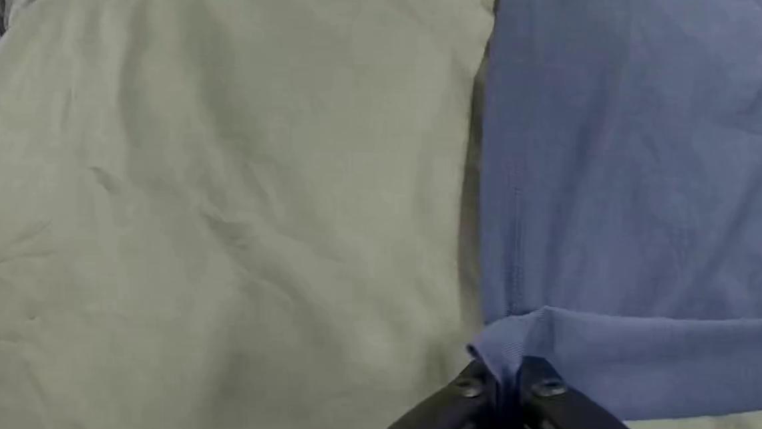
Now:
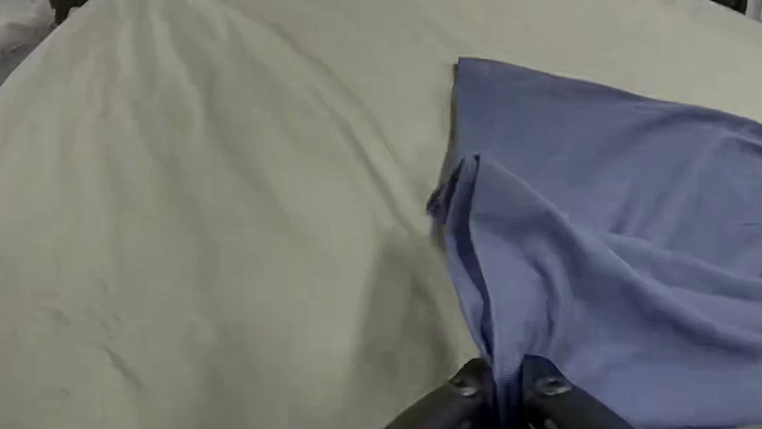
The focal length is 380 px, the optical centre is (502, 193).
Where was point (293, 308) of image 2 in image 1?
[317, 96]
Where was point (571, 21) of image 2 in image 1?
out of view
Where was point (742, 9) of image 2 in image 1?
out of view
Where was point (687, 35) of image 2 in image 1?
out of view
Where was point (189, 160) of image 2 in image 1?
out of view
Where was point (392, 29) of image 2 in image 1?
out of view
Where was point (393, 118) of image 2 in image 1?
out of view
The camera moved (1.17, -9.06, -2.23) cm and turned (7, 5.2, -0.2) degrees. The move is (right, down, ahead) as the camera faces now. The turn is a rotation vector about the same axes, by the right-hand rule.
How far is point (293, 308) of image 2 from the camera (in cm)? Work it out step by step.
In image 1: (317, 96)
Lens distortion: too large to triangulate
Depth by eye ≈ 18.5 cm
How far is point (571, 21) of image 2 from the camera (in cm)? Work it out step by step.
In image 1: out of view, so can't triangulate
Depth by eye ≈ 48.5 cm
